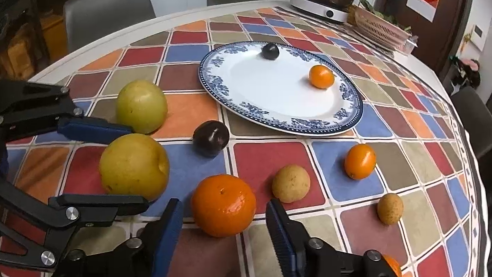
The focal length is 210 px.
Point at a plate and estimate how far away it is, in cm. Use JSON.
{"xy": [272, 94], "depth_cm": 23.2}
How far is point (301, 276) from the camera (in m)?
0.064
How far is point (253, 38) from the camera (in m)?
0.359
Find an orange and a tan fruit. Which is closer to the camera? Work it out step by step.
Orange: pixel (223, 204), depth ~ 11.2 cm
Tan fruit: pixel (291, 183), depth ~ 13.6 cm
Compare the depths: 11.2 < 13.6
Answer: orange
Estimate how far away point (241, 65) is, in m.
0.272
